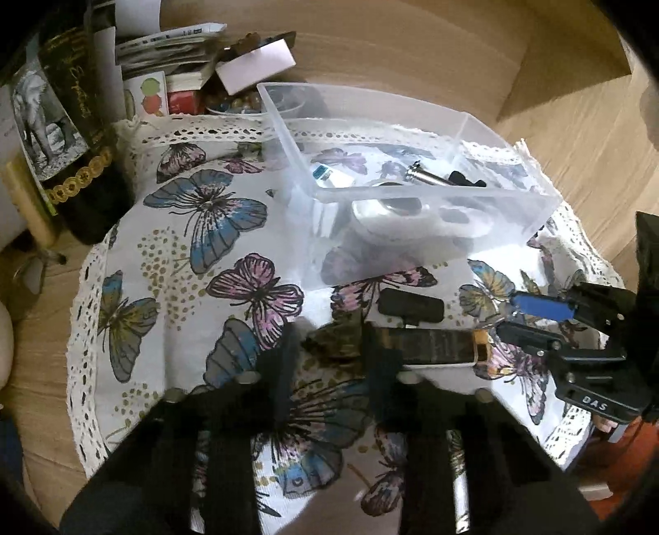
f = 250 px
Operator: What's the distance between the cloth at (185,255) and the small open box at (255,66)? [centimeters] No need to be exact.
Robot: 18
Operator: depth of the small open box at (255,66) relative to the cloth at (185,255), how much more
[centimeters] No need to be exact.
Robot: 3
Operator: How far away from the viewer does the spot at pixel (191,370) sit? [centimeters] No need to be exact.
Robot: 10
